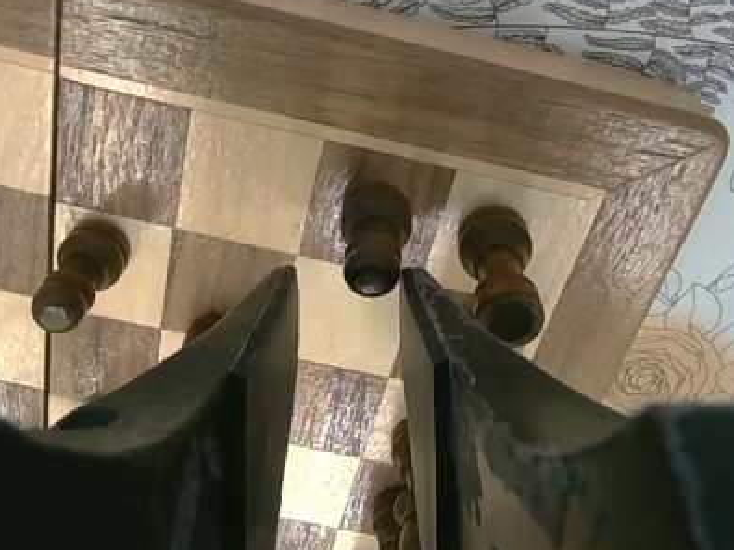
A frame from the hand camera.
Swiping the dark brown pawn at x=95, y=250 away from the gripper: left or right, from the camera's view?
left

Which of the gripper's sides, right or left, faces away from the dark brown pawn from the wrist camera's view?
right

